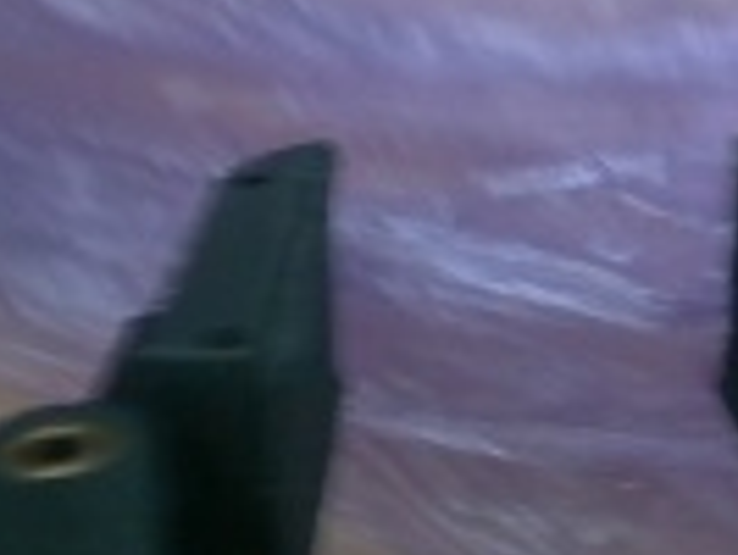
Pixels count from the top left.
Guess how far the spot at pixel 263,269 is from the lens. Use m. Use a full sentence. In this image, the depth of the spot at pixel 263,269 is roughly 0.084 metres.
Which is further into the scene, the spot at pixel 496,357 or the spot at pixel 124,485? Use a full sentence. As for the spot at pixel 496,357 and the spot at pixel 124,485, the farther away is the spot at pixel 496,357.
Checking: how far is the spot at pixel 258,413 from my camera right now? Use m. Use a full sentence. The spot at pixel 258,413 appears at a camera distance of 0.074 metres.
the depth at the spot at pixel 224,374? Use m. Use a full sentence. The distance between the lens and the spot at pixel 224,374 is 0.074 metres.
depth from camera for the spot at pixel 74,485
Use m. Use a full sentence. Relative to the camera, the spot at pixel 74,485 sits at a depth of 0.067 metres.
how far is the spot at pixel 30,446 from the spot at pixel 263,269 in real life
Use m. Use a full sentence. Taking depth into account, the spot at pixel 263,269 and the spot at pixel 30,446 are 0.020 metres apart.
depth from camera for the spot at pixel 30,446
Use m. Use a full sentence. The spot at pixel 30,446 lies at roughly 0.071 metres from the camera.
